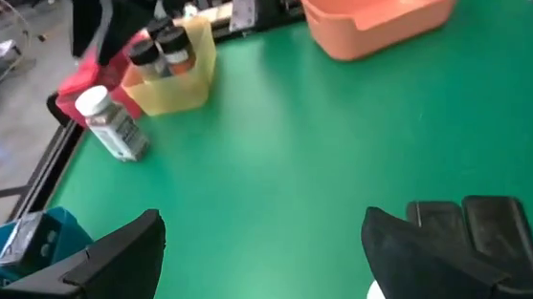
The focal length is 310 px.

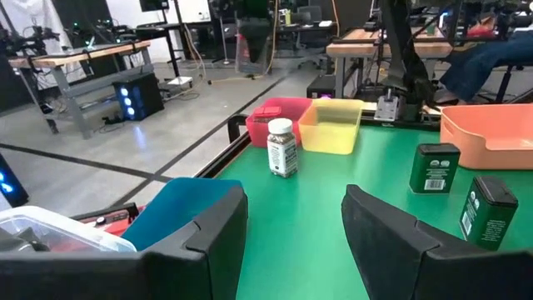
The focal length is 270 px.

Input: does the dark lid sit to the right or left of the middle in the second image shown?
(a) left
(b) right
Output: (b) right
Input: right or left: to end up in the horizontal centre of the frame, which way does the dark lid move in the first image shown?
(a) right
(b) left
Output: (a) right
